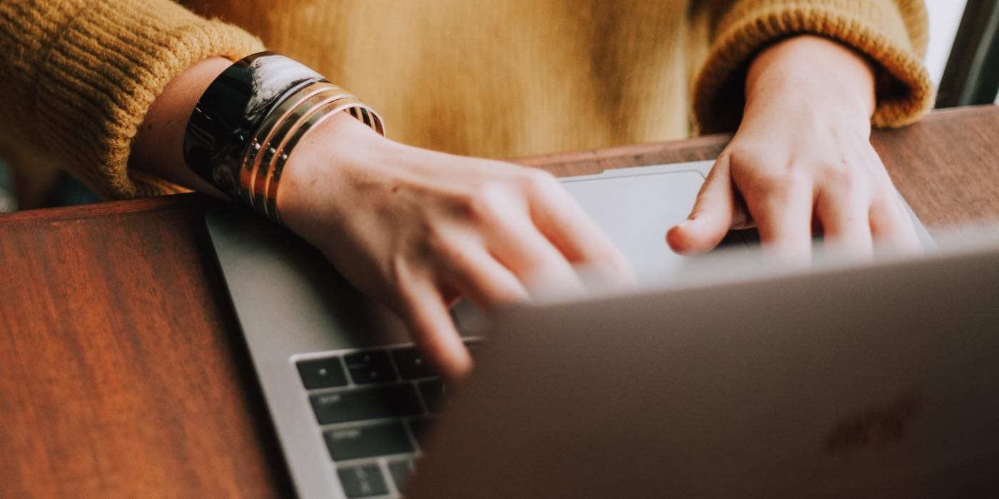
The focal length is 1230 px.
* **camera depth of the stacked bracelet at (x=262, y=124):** 48.5 centimetres.
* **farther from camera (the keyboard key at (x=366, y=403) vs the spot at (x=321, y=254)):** The spot at (x=321, y=254).
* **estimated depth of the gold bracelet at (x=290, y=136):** 48.9 centimetres.
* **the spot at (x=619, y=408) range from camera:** 33.0 centimetres.
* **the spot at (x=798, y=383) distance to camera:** 33.7 centimetres.
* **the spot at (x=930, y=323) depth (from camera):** 33.4 centimetres.
